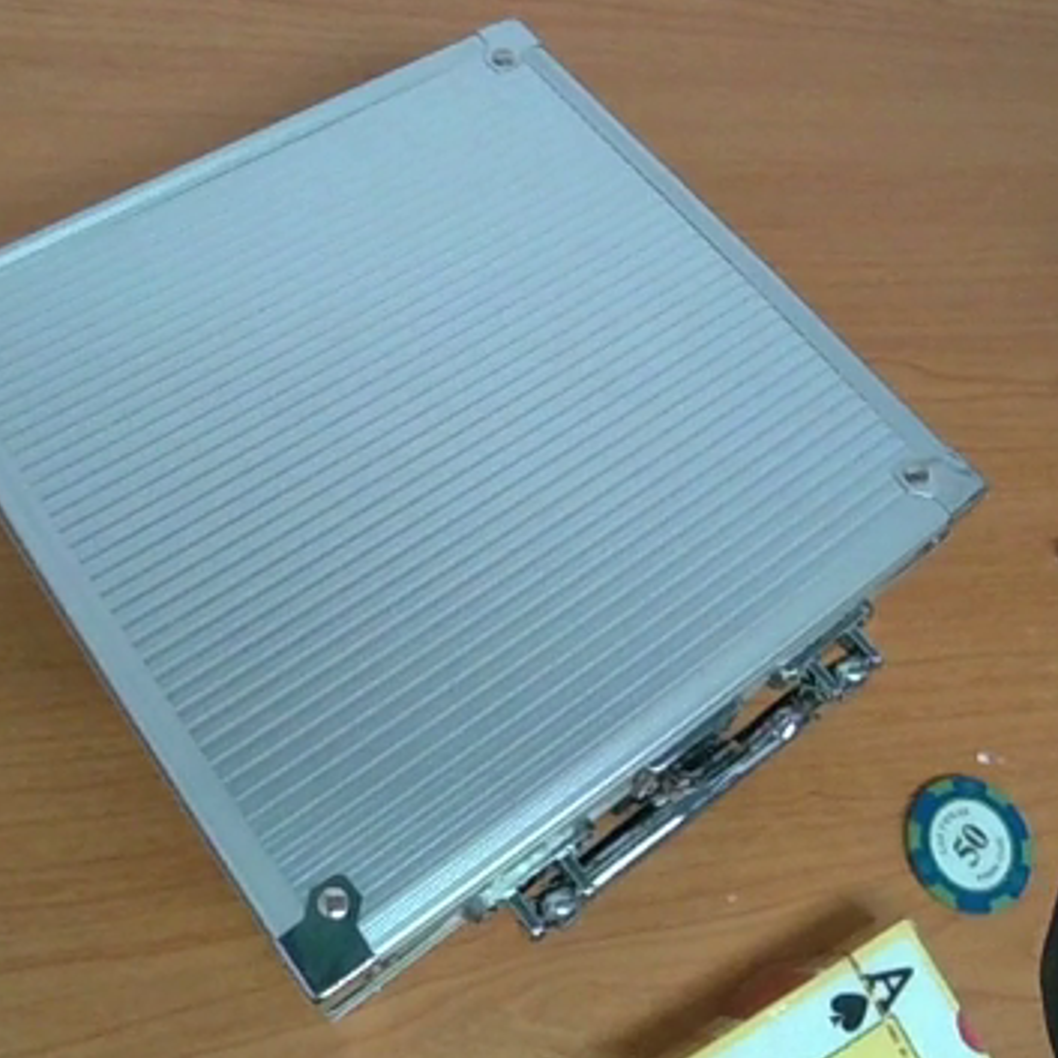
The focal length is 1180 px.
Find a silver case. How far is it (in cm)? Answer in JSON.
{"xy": [433, 472], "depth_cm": 28.3}
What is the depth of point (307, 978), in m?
0.23
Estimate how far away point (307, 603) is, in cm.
26.5
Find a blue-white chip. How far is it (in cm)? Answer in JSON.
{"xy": [972, 852], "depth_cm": 34.6}
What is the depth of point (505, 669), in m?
0.26
